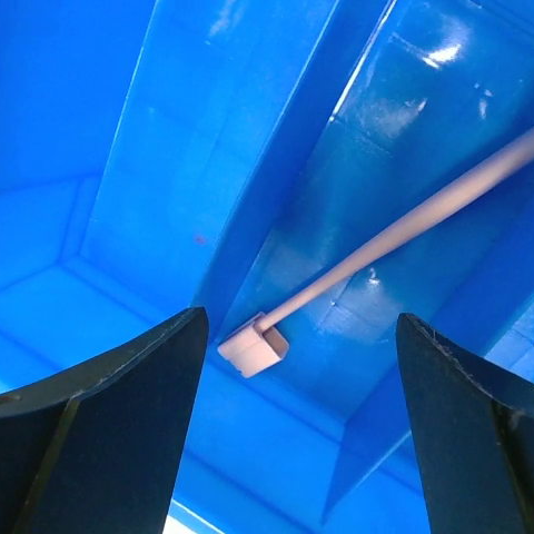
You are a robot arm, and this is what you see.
Measured at the fingertips, my distance to the blue bin at 107,167 is 0.121 m.
Depth-wise, along the approach, the toothbrush at 428,213 lies in front of the fingers by 0.036 m.
The off-center distance of the toothbrush at 428,213 from the gripper centerline is 0.046 m right.
